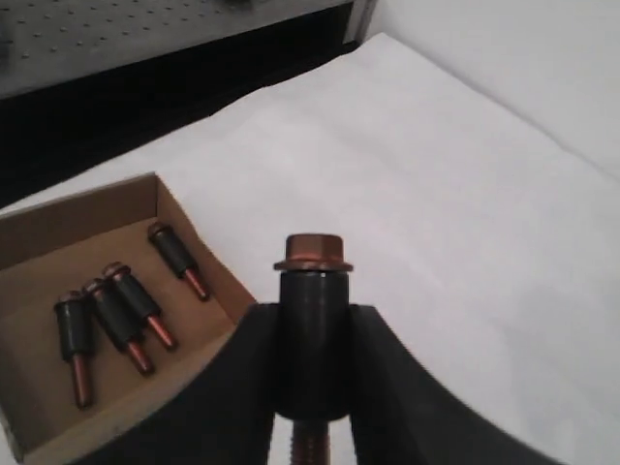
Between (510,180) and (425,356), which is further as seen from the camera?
(510,180)

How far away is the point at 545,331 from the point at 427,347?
0.118m

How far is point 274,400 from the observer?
10.7 centimetres

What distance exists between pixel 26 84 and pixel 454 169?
40.5cm

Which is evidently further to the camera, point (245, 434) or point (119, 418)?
point (119, 418)

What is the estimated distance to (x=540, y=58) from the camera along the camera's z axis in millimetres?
594

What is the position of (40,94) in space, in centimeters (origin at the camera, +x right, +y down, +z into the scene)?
(-20.5, -8.9, 36.6)

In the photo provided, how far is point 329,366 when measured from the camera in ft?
0.342

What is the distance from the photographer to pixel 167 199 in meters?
0.353

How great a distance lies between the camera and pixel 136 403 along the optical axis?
9.73 inches

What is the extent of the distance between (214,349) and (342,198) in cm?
20.9

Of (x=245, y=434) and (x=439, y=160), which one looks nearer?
(x=245, y=434)

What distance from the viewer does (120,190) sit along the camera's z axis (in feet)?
1.103

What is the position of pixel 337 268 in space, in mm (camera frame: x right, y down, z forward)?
(6, 13, 111)

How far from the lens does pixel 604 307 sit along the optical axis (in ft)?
1.478

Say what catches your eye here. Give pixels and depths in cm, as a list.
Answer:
- box (78, 218): 33.1 cm
- sleeved bolt (312, 281): 10.8 cm

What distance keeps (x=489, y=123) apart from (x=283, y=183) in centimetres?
30.9

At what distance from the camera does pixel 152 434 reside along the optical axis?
0.211 ft
